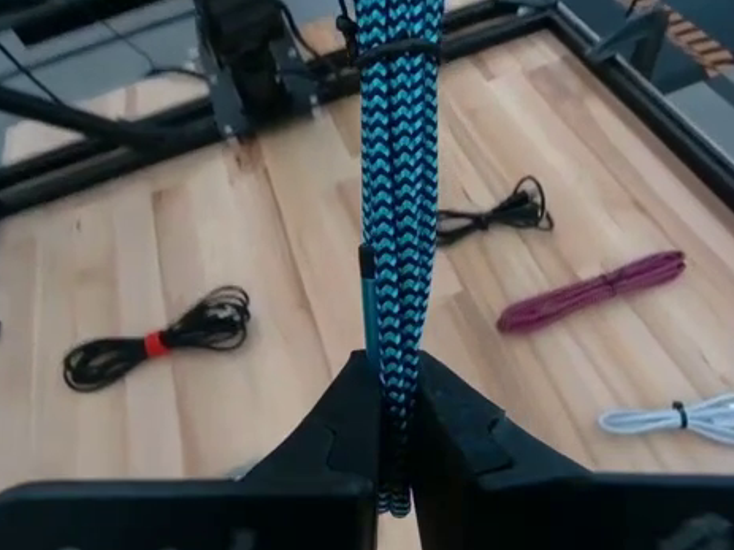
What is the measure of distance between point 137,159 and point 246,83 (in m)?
0.16

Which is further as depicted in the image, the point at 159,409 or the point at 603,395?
the point at 159,409

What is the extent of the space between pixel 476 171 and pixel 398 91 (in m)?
0.48

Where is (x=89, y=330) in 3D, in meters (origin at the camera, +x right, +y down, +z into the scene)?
(-0.277, 0.055, 0.498)

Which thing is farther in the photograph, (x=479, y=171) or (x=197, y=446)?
(x=479, y=171)

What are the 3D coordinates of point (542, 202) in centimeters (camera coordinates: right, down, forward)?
(15.9, -6.6, 47.5)

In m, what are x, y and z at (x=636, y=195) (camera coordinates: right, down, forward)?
(0.257, -0.075, 0.503)

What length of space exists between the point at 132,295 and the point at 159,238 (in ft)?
0.24

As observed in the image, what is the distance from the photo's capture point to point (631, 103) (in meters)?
0.56

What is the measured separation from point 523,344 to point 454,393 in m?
0.37

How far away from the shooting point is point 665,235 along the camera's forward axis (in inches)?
18.70

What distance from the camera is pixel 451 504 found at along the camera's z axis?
71 millimetres

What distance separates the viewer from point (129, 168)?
0.62m

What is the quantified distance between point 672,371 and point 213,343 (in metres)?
0.38

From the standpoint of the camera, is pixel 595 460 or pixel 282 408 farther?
pixel 282 408

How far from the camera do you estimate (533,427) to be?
39.7 cm

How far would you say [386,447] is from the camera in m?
0.09

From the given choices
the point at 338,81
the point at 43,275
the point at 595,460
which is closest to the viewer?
the point at 595,460

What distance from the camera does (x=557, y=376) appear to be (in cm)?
41.6

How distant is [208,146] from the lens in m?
0.62

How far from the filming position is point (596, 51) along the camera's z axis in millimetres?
587

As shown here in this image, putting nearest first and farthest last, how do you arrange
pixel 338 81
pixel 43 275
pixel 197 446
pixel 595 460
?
pixel 595 460 < pixel 197 446 < pixel 43 275 < pixel 338 81

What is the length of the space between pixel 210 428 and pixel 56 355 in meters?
0.19
